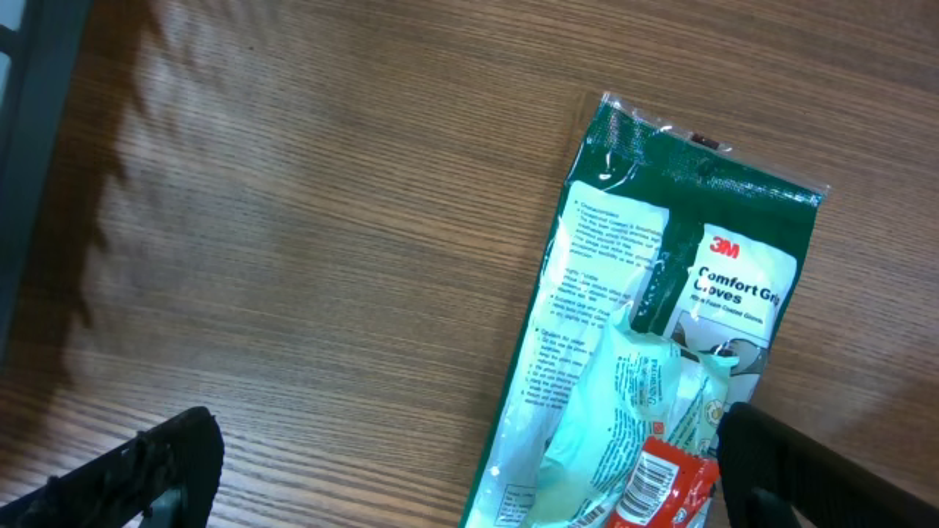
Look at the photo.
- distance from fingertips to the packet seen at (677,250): 185mm
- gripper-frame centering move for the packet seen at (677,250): right: 106mm; down: 27mm
